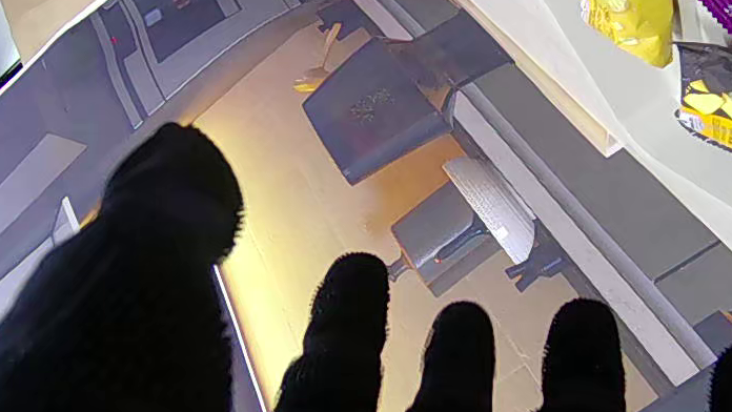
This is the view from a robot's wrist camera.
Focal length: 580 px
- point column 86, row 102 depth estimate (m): 1.022
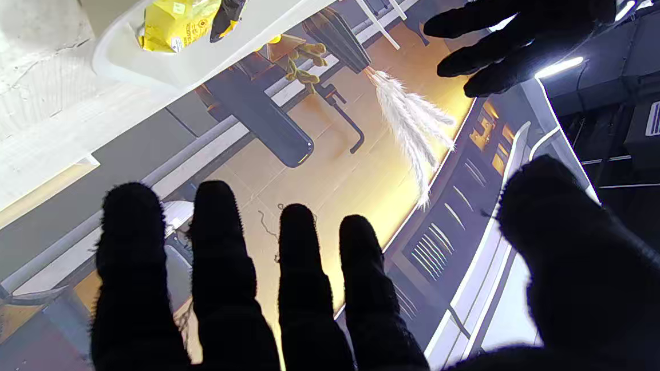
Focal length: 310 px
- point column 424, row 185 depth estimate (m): 0.756
